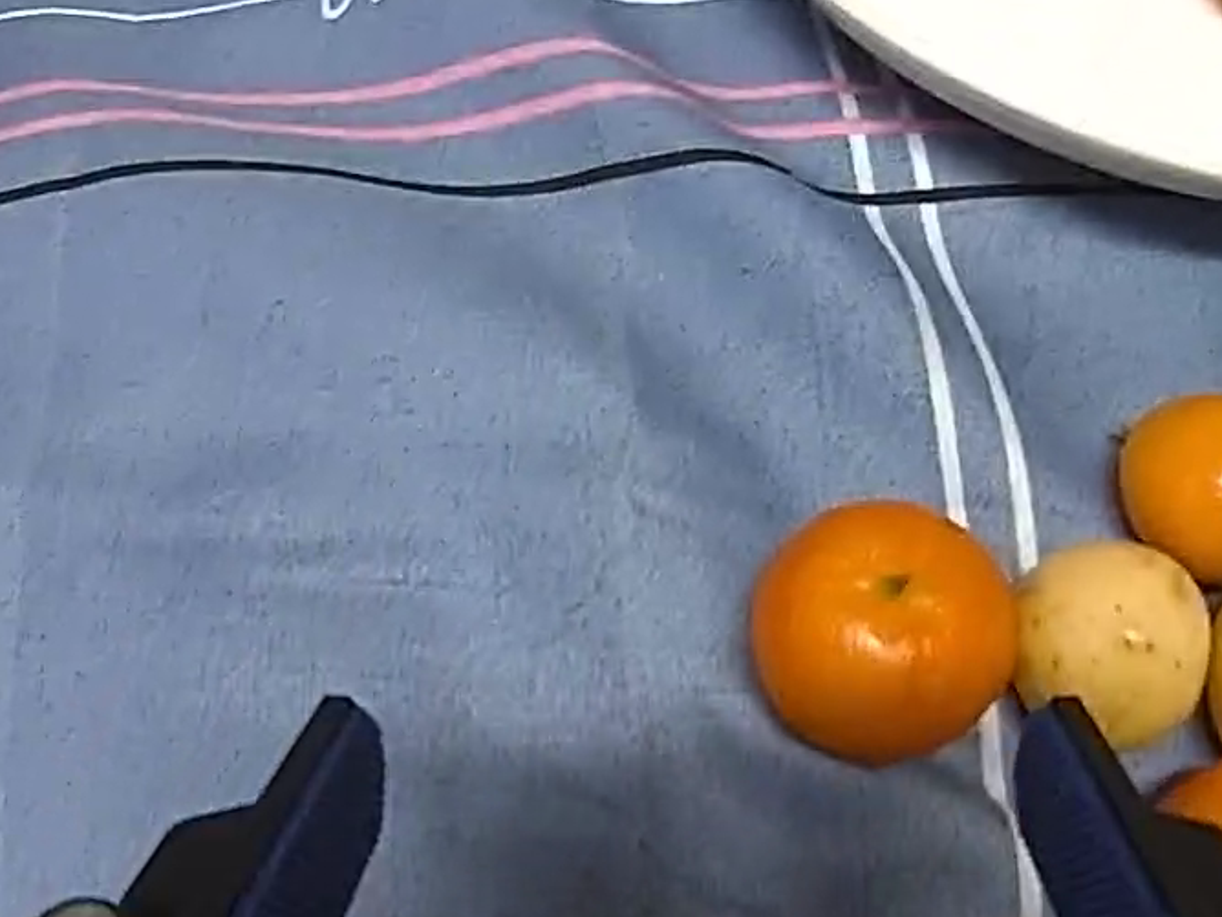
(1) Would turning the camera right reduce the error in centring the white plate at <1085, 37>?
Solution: Yes.
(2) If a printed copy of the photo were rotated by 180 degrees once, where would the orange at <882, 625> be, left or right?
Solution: Left.
